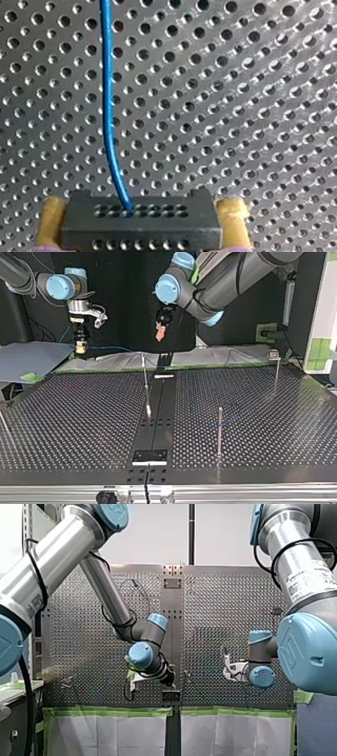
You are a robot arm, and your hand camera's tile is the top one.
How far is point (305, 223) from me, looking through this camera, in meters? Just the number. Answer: 0.417
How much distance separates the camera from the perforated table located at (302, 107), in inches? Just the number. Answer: 14.3
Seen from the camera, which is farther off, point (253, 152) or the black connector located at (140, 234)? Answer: point (253, 152)
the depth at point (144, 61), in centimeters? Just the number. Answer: 34.6
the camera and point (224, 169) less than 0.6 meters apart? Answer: yep
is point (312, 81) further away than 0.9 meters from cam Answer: nope
